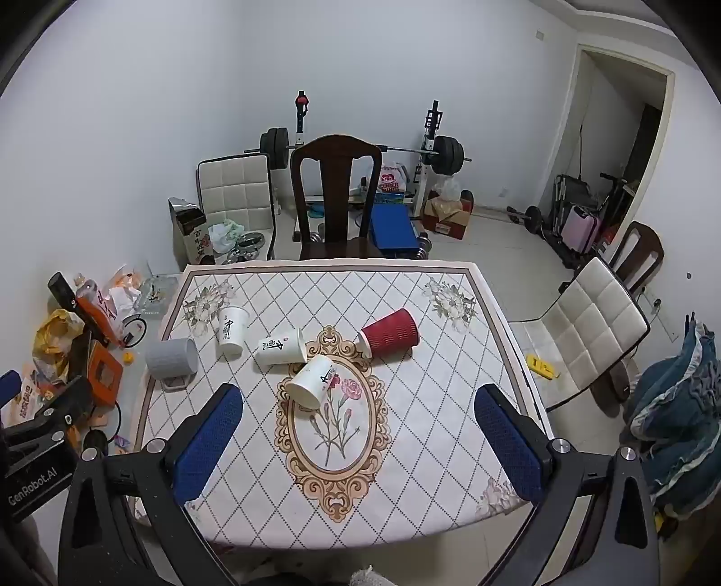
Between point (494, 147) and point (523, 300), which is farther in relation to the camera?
point (494, 147)

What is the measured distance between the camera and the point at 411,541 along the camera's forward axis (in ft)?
1.125

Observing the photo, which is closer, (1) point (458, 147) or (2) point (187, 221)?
(2) point (187, 221)

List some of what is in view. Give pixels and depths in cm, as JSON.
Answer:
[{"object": "white padded chair", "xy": [590, 325], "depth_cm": 80.9}, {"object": "barbell rack", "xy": [429, 141], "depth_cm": 179.5}, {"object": "dark wooden chair", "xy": [335, 193], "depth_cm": 121.9}]

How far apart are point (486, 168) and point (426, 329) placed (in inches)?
92.35

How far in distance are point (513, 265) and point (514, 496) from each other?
2056 millimetres

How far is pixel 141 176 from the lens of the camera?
0.702 m

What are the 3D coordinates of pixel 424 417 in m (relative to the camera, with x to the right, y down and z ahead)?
(0.127, 0.214, 0.499)

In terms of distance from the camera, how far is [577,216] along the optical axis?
6.412ft

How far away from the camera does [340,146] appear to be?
108.6 centimetres

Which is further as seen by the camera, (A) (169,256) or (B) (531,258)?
(B) (531,258)

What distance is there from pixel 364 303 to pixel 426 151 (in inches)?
65.96

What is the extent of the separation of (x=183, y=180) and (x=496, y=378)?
4.771ft

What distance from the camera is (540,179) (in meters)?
2.292

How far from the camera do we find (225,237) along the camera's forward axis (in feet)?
3.916

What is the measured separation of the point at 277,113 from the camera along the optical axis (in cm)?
168.1

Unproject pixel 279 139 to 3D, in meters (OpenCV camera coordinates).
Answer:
(-0.541, -1.145, 1.600)

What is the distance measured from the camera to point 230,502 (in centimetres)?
35.5
